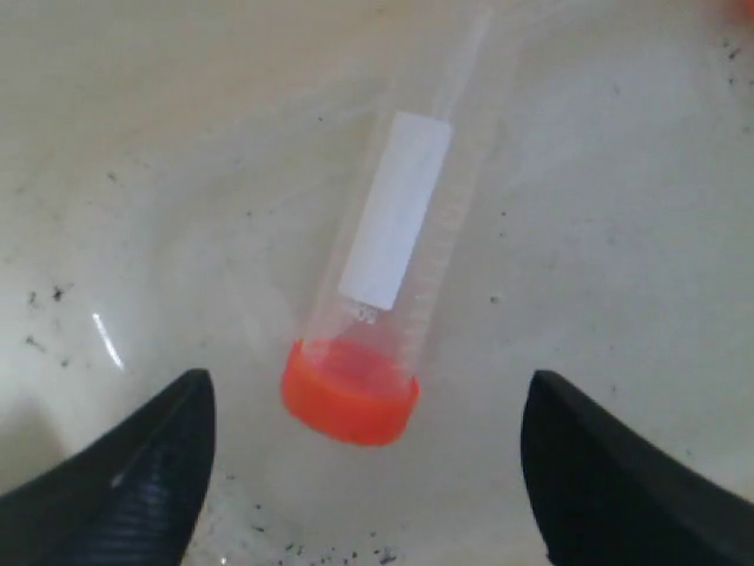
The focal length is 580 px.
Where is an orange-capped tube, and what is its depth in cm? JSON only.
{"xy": [425, 142], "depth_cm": 15.2}
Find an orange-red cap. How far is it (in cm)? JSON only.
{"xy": [351, 394], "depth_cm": 13.4}
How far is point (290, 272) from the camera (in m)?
0.162
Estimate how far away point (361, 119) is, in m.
0.152
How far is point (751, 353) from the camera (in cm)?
15.4
